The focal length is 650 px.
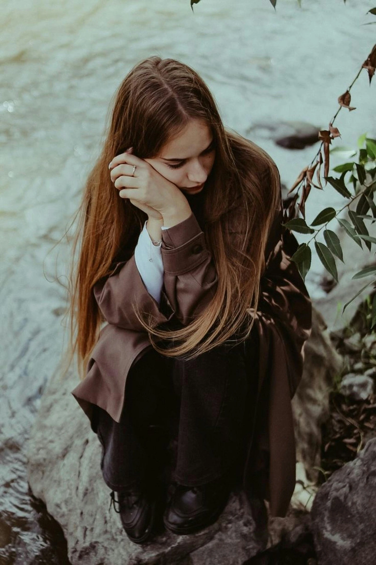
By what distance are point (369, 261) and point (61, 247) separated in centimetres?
141

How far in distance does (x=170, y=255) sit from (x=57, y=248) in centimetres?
171

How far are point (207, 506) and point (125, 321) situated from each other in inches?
20.6

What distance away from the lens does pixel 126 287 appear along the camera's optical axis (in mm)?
1470

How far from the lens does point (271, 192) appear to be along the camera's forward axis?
1.50 meters

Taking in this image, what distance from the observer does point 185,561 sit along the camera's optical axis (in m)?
1.69

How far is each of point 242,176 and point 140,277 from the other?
32 centimetres

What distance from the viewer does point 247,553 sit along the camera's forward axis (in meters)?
1.67

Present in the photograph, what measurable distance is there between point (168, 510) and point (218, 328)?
1.87 feet

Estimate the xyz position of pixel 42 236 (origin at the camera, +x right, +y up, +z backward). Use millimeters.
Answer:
(-685, 215, -3057)

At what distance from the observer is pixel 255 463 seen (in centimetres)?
160

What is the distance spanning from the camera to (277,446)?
1.53m

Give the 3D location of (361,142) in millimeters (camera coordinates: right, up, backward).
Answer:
(529, 426, -1980)

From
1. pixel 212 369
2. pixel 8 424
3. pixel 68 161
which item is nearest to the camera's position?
pixel 212 369

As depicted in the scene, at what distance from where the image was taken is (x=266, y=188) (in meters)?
1.50

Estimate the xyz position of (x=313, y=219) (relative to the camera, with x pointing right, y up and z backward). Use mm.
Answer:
(589, 297, -3045)

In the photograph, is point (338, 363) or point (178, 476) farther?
point (338, 363)

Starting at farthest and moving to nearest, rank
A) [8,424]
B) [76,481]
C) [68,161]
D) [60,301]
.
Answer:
[68,161], [60,301], [8,424], [76,481]

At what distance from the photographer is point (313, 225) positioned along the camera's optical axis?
4.35ft

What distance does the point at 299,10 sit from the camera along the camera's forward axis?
176 inches

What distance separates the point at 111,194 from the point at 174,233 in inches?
8.2

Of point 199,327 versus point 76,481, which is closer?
point 199,327

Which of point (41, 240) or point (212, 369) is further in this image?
point (41, 240)
